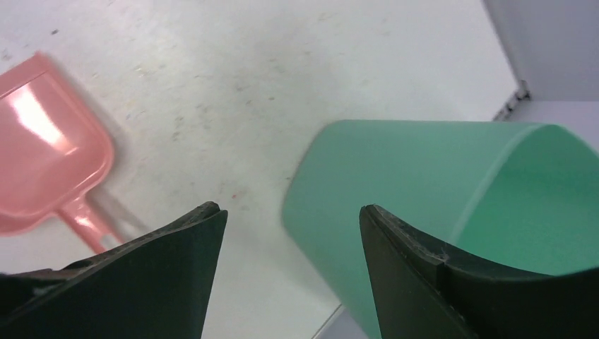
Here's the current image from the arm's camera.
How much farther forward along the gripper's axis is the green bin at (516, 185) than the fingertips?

0.114 m

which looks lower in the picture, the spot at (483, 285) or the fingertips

the spot at (483, 285)

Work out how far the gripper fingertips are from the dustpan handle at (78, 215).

0.261 m

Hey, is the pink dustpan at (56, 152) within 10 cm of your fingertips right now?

no

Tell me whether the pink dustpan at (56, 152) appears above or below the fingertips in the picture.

above

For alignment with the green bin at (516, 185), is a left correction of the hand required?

no

